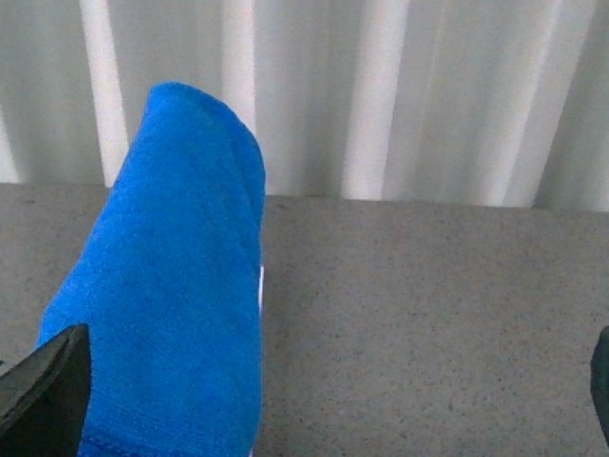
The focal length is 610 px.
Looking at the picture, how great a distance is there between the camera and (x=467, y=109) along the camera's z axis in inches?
26.53

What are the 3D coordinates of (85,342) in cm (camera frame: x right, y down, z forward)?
(-3.6, 1.8, 9.8)

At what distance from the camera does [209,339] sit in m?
0.291

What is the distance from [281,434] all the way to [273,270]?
18.9cm

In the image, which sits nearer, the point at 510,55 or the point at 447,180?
the point at 510,55

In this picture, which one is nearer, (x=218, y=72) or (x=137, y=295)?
(x=137, y=295)

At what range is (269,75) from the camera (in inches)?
24.51

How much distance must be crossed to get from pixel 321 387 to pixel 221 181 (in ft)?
0.594

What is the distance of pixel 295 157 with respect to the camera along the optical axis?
69.1cm

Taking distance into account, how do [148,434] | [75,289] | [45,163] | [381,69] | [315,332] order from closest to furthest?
[148,434] < [75,289] < [315,332] < [381,69] < [45,163]

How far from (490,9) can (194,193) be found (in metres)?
0.416

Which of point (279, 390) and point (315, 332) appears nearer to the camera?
point (279, 390)

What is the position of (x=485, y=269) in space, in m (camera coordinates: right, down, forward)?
(0.178, 0.040, 0.611)

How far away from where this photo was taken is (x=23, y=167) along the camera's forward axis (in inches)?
27.17

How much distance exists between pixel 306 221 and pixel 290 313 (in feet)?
0.516

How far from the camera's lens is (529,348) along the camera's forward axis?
51.7cm

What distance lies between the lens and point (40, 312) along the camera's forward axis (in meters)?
0.510

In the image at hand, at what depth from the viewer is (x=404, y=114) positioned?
652 millimetres

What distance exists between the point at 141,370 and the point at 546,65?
21.00 inches

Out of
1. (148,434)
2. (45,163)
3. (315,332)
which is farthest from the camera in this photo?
(45,163)

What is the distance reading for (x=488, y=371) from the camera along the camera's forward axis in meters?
0.491

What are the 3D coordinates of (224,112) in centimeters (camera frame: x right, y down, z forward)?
(-5.6, -8.1, 42.6)

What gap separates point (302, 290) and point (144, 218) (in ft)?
0.868
